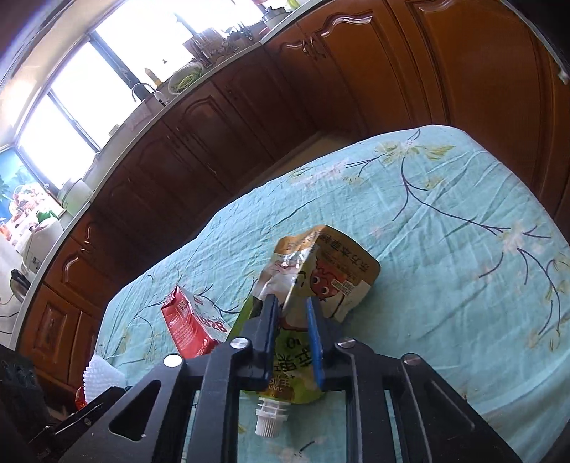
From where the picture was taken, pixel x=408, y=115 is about 0.545m away.
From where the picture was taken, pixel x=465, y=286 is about 0.097m away.
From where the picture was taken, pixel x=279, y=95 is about 1.041m away.
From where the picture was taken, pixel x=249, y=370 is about 0.068m away.
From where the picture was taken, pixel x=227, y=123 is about 1.049m away.
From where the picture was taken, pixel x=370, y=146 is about 0.221m away.
